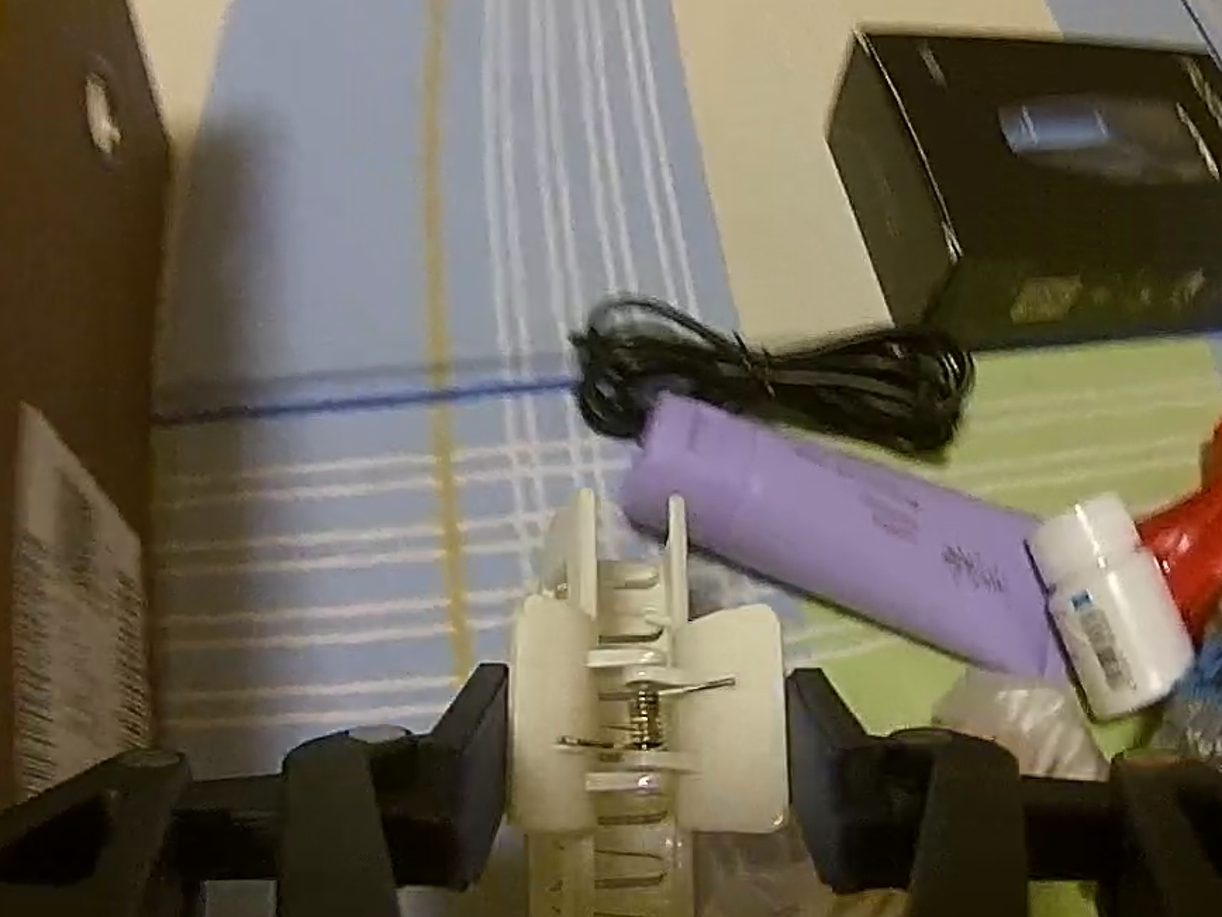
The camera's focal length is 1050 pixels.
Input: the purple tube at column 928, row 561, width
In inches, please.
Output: roughly 1.3 in
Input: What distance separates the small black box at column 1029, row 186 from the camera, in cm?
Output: 24.2 cm or so.
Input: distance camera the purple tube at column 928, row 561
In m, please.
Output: Depth: 0.222 m.
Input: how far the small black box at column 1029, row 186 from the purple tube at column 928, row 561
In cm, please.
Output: It's about 9.6 cm.
